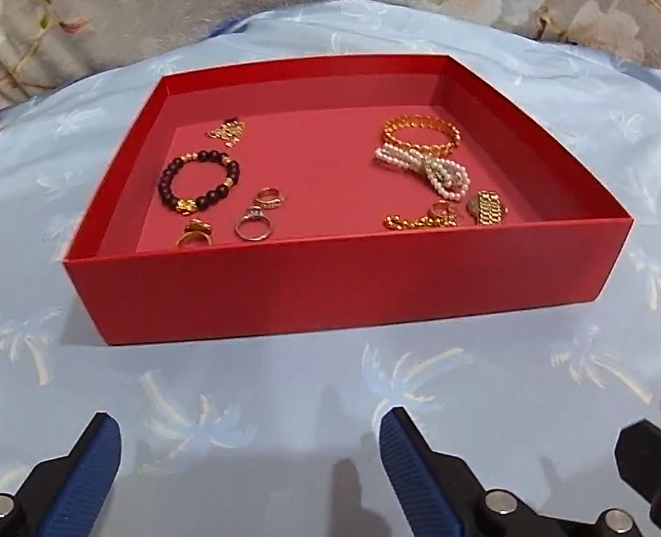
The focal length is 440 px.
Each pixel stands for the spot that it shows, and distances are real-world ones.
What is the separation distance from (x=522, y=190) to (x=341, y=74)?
0.172 meters

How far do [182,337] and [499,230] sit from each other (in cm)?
13.3

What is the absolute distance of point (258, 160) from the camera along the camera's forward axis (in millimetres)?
292

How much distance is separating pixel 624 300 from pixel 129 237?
0.866 feet

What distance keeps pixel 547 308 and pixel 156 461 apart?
18.0 cm

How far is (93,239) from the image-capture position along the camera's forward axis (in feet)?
0.556

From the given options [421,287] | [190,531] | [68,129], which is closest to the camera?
[190,531]

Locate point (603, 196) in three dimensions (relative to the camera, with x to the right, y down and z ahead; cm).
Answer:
(13.3, -3.6, 18.2)

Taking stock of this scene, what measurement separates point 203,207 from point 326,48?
0.761 ft

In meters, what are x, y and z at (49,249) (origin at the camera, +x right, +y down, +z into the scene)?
(-0.168, -0.014, 0.228)

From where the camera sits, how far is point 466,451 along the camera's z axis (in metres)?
0.141

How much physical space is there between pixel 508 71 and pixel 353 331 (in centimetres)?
33.0

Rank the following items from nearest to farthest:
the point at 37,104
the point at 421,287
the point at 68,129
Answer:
1. the point at 421,287
2. the point at 68,129
3. the point at 37,104

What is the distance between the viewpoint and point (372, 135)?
31.9 centimetres

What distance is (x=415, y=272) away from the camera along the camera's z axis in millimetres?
165

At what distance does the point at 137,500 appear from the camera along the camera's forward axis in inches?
4.79

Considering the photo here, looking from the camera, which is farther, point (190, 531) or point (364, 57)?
point (364, 57)

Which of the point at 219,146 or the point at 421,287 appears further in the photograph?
the point at 219,146

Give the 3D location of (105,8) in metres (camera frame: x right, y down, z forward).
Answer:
(-0.232, -0.297, 0.384)

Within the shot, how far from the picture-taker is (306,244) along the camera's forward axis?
0.490 feet

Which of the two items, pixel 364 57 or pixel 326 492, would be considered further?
pixel 364 57

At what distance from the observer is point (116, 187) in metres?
0.204

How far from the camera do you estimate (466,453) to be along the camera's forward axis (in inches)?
5.50
